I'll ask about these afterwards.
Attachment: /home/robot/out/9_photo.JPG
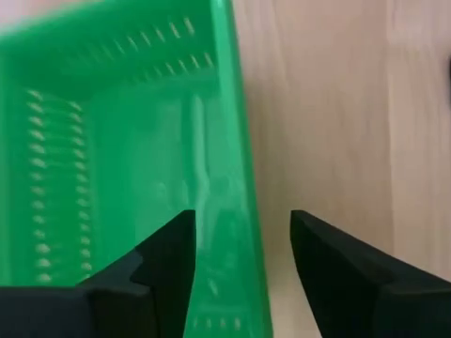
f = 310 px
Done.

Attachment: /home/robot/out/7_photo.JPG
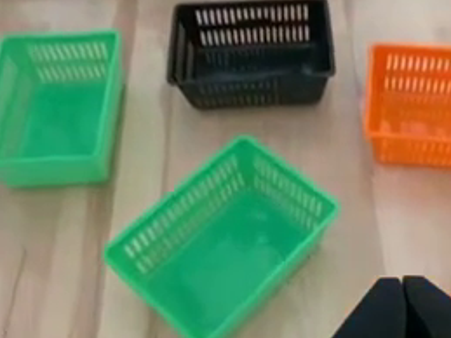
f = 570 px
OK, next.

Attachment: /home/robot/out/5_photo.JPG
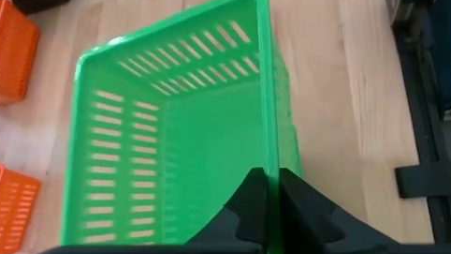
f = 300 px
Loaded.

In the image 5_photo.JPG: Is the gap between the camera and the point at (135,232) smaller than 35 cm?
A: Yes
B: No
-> A: Yes
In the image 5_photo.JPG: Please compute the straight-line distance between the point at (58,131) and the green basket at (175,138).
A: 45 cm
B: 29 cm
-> B: 29 cm
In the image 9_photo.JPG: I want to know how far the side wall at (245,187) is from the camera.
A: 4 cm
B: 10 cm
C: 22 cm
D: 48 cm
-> B: 10 cm
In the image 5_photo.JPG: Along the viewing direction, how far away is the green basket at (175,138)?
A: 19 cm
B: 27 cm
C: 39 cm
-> A: 19 cm
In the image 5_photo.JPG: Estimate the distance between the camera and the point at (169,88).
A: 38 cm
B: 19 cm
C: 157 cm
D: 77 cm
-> B: 19 cm
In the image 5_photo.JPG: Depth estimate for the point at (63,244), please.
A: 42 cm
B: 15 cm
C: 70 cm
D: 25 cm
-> B: 15 cm
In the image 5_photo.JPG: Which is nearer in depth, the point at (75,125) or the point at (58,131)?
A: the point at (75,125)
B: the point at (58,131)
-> A: the point at (75,125)
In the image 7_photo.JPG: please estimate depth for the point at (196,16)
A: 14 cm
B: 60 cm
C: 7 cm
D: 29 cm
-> B: 60 cm
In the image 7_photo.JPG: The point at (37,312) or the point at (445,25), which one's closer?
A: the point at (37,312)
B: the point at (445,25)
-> A: the point at (37,312)
